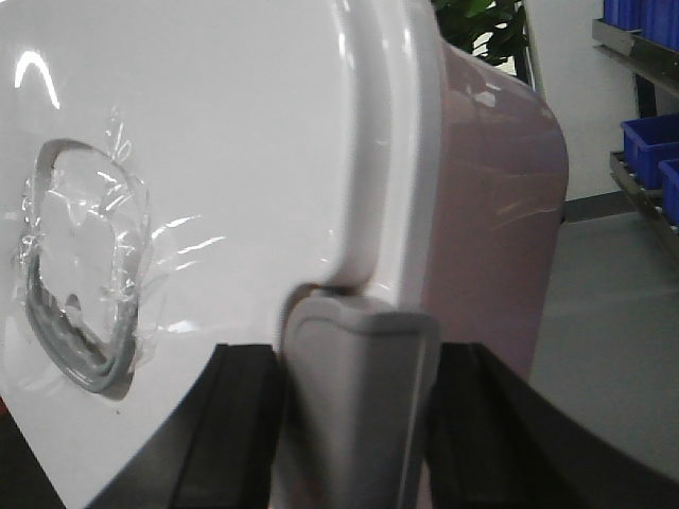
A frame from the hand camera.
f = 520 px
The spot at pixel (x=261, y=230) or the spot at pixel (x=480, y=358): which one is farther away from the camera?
The spot at pixel (x=261, y=230) is farther.

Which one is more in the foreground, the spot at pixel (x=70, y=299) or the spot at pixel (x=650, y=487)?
The spot at pixel (x=650, y=487) sits closer.

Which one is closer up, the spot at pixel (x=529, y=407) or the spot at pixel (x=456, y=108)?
The spot at pixel (x=529, y=407) sits closer.

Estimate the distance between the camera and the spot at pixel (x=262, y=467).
The spot at pixel (x=262, y=467) sits about 0.083 m away.

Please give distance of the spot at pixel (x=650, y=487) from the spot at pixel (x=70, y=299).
Roughly 0.233 m in a straight line.

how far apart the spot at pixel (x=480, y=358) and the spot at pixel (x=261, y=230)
Roughly 0.069 m in a straight line.

